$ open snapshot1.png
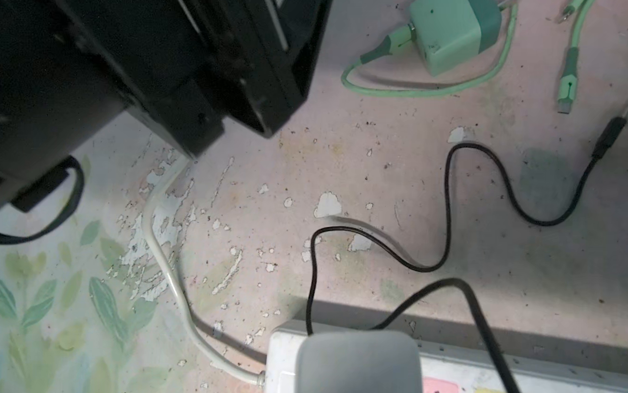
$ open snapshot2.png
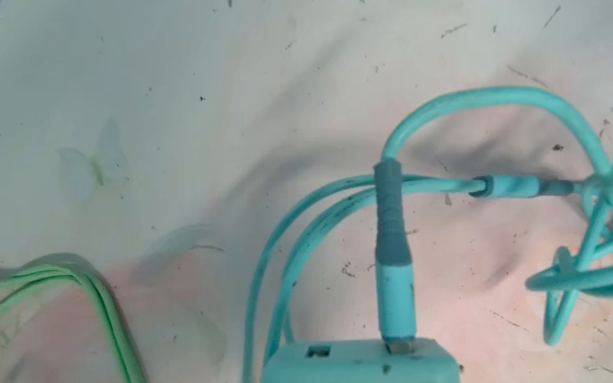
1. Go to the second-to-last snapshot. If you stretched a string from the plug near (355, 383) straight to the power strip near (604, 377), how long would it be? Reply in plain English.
Measured point to point, the plug near (355, 383) and the power strip near (604, 377) are 170mm apart.
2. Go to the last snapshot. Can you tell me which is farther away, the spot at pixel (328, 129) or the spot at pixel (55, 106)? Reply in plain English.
Comparing how far the spot at pixel (328, 129) and the spot at pixel (55, 106) are from the camera, the farther is the spot at pixel (55, 106).
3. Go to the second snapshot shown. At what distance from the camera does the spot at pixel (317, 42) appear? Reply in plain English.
Along the camera's viewing axis, the spot at pixel (317, 42) is 191mm out.
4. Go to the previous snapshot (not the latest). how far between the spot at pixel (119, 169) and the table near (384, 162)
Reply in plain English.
A string stretched from the spot at pixel (119, 169) to the table near (384, 162) would measure 238mm.
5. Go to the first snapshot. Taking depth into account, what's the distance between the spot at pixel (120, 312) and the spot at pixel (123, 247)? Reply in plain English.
The distance from the spot at pixel (120, 312) to the spot at pixel (123, 247) is 53mm.
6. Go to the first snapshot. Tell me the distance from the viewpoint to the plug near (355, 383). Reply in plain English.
The depth of the plug near (355, 383) is 71mm.
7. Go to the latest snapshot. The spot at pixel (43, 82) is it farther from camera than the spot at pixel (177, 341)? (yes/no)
yes
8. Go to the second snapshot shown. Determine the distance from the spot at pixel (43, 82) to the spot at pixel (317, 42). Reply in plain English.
The spot at pixel (43, 82) and the spot at pixel (317, 42) are 160mm apart.
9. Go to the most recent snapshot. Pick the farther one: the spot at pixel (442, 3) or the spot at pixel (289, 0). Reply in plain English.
Checking the spot at pixel (442, 3) against the spot at pixel (289, 0), the farther from the camera turns out to be the spot at pixel (289, 0).
